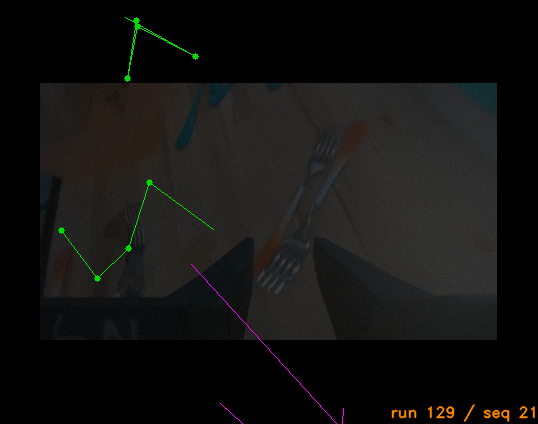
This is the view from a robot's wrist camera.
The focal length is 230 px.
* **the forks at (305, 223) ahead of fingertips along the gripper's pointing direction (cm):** 10.9
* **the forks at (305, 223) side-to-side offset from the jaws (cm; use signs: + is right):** +2.6
